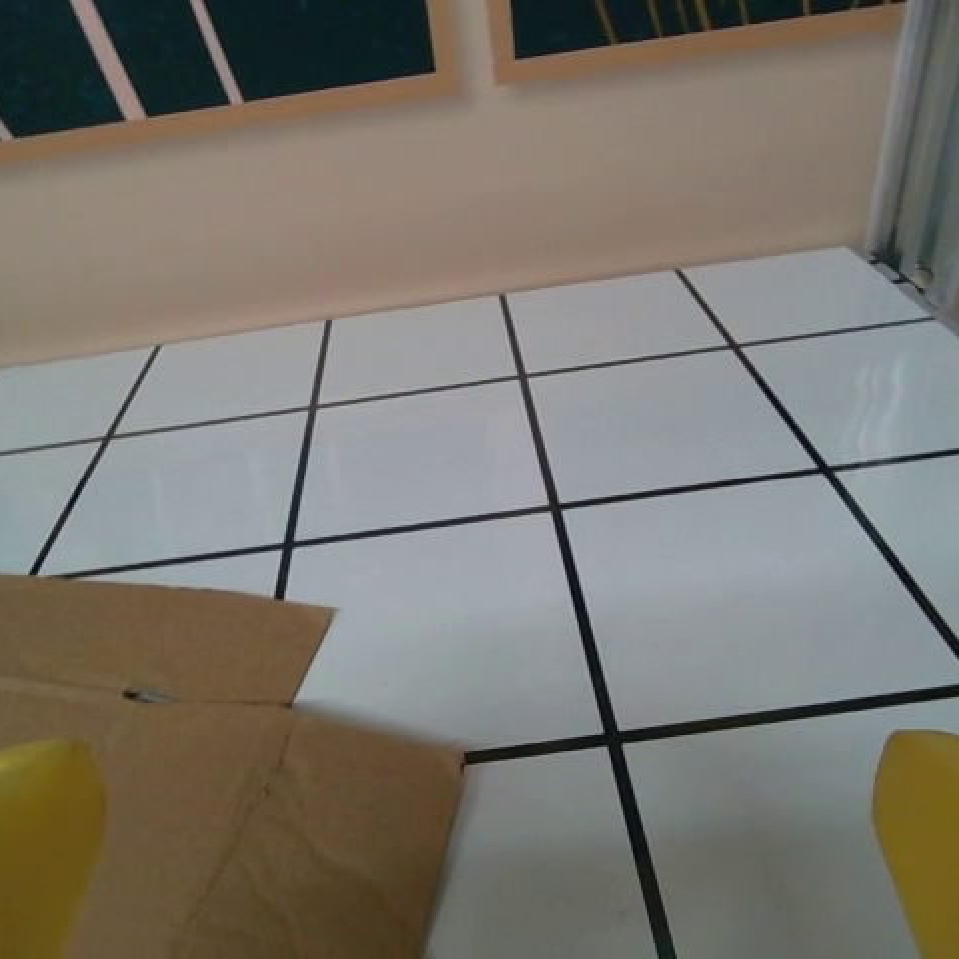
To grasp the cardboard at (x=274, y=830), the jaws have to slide left.
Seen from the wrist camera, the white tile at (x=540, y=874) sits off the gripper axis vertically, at 9.0 cm down.
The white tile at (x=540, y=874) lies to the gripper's right.
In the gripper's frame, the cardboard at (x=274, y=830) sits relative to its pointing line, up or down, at 9.5 cm down.
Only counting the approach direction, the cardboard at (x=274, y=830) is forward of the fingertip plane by 7.2 cm.
